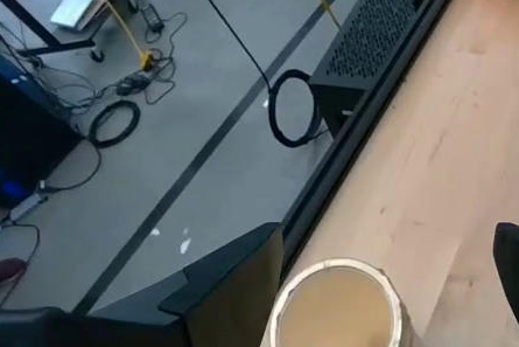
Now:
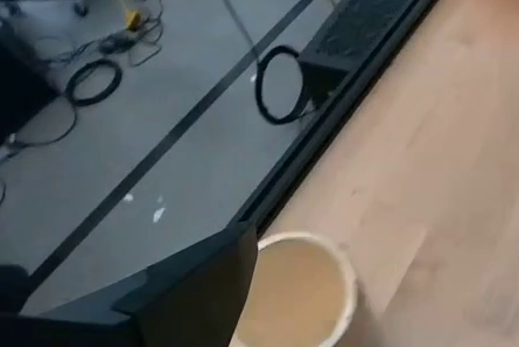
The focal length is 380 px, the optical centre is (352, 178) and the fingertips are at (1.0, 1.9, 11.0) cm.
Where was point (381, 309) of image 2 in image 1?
[423, 328]
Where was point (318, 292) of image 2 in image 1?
[364, 320]
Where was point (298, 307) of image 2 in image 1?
[345, 336]
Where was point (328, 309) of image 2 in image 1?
[375, 335]
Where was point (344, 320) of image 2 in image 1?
[392, 346]
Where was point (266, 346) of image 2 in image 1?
out of view
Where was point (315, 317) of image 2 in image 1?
[362, 346]
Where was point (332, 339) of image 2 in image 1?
out of view
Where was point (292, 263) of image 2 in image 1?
[334, 293]
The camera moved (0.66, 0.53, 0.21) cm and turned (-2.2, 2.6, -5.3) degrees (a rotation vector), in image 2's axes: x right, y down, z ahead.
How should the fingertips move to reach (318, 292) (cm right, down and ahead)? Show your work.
Match in image 1: (364, 320)
Lens distortion: small
Without the rotation = (364, 320) rotated by (2.2, -2.6, 5.3) degrees = (334, 303)
Disparity in x = 334 − 318 = 16 px
Pixels from centre = 334 − 352 = -18 px
Depth = (focal length × move right − pixels from centre × move ahead) ÷ disparity = (380 × 0.66 − (-18) × 0.21) ÷ 16 = (250.8 − (-3.78)) ÷ 16 = 254.58 ÷ 16 = 15.9 cm
Right of the camera = (x − centre x) × depth ÷ focal length = (318 − 352) × 15.9 ÷ 380 = -1.4 cm
Down from the camera = (y − centre y) × depth ÷ focal length = (292 − 178) × 15.9 ÷ 380 = 4.8 cm
From the fingertips = (right, down, depth) − fingertips = (-1.4, 4.8, 15.9) − (1.0, 1.9, 11.0) = (-2.4, 2.9, 4.9) cm
Would the fingertips close on that exact spot? no
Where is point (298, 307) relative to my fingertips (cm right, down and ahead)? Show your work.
Match in image 1: (345, 336)
Lens distortion: small, but the point shifts too little to triangulate reliably
Estimated depth ≈ 16.0 cm
Right of the camera = (x − centre x) × depth ÷ focal length = (298 − 352) × 16.0 ÷ 380 = -2.3 cm
Down from the camera = (y − centre y) × depth ÷ focal length = (307 − 178) × 16.0 ÷ 380 = 5.4 cm
From the fingertips = (right, down, depth) − fingertips = (-2.3, 5.4, 16.0) − (1.0, 1.9, 11.0) = (-3.3, 3.5, 5.0) cm
Would the fingertips close on that exact spot? no
